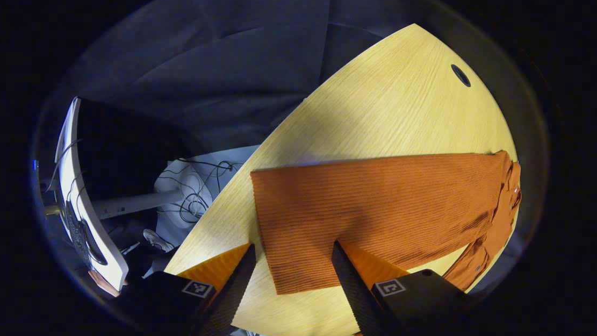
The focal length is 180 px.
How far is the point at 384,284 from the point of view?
61 millimetres

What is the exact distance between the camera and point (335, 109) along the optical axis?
0.136 metres

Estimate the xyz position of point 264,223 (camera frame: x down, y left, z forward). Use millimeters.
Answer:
(50, 27, 129)

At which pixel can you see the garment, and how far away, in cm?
(373, 210), 13.5 cm

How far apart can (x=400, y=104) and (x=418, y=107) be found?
2.6 cm

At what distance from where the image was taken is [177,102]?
0.404 meters

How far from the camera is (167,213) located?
0.769 metres

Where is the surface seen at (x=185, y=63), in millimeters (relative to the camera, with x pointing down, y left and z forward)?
(-324, 298, 300)

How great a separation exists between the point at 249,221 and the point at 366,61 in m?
0.211

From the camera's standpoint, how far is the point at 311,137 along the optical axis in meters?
0.133

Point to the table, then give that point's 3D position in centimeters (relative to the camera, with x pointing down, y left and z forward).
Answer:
[384, 102], at (-7.1, -8.2, 13.9)

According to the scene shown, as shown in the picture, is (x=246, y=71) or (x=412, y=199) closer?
(x=412, y=199)

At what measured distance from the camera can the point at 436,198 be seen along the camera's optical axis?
14.3 centimetres

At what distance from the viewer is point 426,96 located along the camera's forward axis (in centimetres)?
14.3

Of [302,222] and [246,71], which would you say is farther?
[246,71]

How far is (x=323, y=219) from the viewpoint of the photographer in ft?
0.429

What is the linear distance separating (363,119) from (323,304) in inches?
8.88

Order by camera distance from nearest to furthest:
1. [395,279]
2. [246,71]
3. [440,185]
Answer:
[395,279], [440,185], [246,71]

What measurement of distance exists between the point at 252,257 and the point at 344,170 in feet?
0.369
